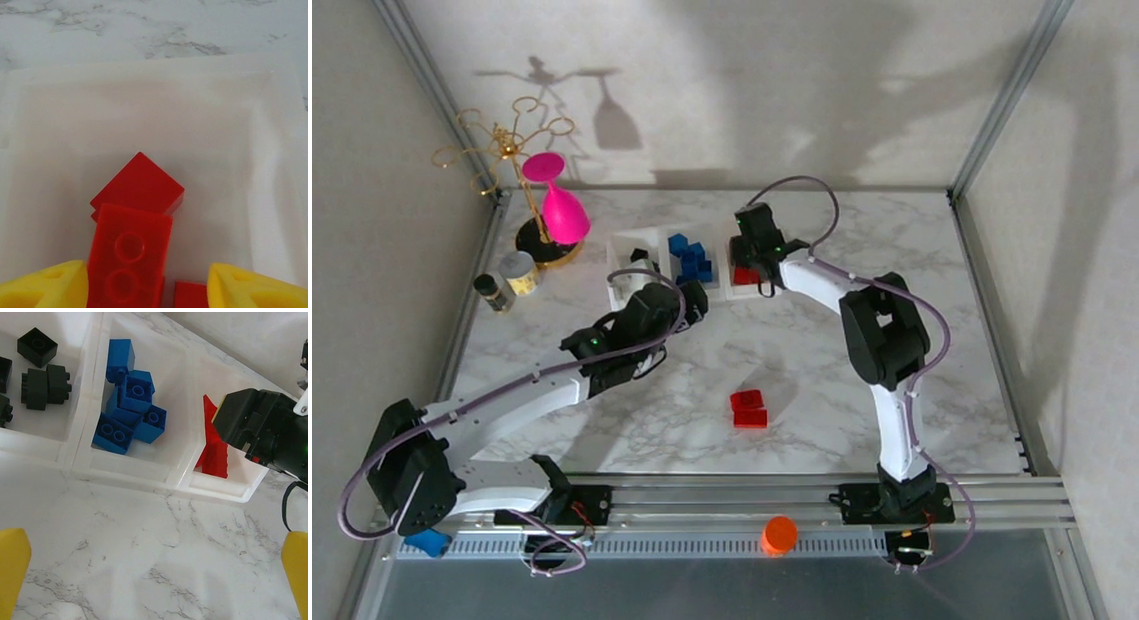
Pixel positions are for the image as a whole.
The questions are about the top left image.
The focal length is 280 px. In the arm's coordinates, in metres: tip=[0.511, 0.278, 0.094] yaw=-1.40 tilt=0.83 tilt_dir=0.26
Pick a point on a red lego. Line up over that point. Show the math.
Red lego: pixel (129, 269)
Going straight down, the gripper lands at: (153, 277)
Offset right in the picture ≈ -0.010 m
Offset up in the picture ≈ 0.004 m
Picture right, in the arm's axes = (cos(yaw), sin(yaw)) = (cos(-1.40), sin(-1.40)) = (0.170, -0.985)
Picture up, in the arm's axes = (-sin(yaw), cos(yaw)) = (0.985, 0.170)
Move = offset right * picture right + offset up * picture up = -0.010 * (0.170, -0.985) + 0.004 * (0.985, 0.170) = (0.002, 0.011) m
New position = tip + move = (0.511, 0.278) + (0.002, 0.011) = (0.513, 0.289) m
Length of the move = sqrt(0.002^2 + 0.011^2) = 0.011 m
Lined up before moving (within 0.02 m)? 0.011 < 0.02, so yes
